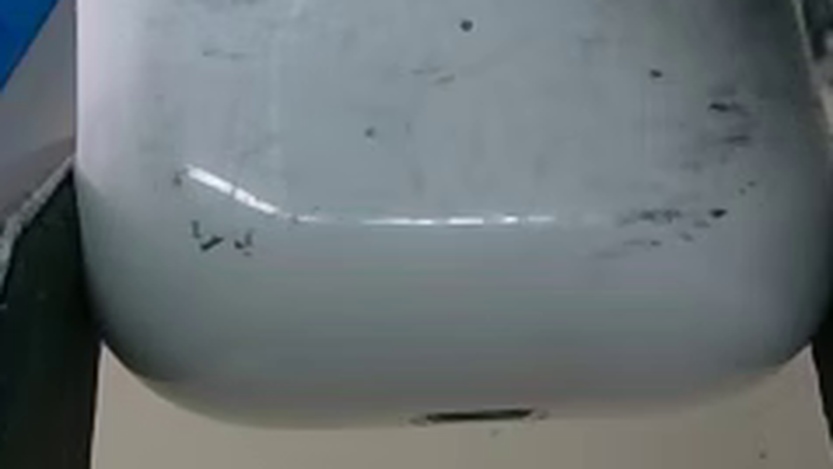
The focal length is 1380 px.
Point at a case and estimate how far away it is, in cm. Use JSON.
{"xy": [456, 113], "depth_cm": 8.5}
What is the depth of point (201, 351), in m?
0.083
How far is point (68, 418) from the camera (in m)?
0.091
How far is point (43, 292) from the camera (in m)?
0.085
